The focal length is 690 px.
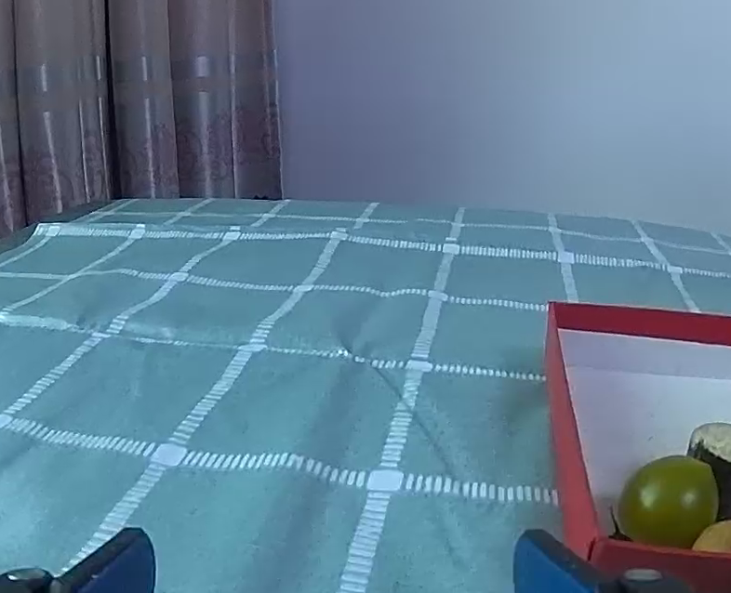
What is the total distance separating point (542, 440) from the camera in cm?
28.2

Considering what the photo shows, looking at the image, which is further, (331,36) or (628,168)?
(331,36)

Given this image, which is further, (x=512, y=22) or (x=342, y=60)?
(x=342, y=60)

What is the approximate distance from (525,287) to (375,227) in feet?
0.65

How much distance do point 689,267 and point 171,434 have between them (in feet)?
1.45

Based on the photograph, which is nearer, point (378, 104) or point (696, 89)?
point (696, 89)

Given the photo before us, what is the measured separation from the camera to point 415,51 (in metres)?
1.23

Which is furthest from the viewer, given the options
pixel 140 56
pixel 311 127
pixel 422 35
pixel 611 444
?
pixel 311 127

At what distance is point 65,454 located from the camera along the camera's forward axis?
0.860 feet

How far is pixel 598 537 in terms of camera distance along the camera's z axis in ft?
0.56

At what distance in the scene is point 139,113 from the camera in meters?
1.03

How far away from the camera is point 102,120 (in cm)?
98.5

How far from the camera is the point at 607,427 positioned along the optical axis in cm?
28.6

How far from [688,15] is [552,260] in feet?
2.50

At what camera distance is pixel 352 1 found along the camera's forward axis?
4.100ft

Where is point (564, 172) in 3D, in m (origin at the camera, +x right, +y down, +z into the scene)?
(0.349, -0.223, 1.179)

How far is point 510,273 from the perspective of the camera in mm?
495

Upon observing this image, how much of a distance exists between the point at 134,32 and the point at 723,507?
1.03m

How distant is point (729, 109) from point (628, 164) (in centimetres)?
20.9

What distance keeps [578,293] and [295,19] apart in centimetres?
105.1

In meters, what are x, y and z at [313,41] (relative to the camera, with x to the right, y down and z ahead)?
(-0.098, -0.508, 1.310)

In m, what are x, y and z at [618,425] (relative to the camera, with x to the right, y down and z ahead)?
(0.112, 0.055, 0.288)

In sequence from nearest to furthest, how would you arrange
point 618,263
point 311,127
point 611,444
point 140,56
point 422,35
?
point 611,444 → point 618,263 → point 140,56 → point 422,35 → point 311,127
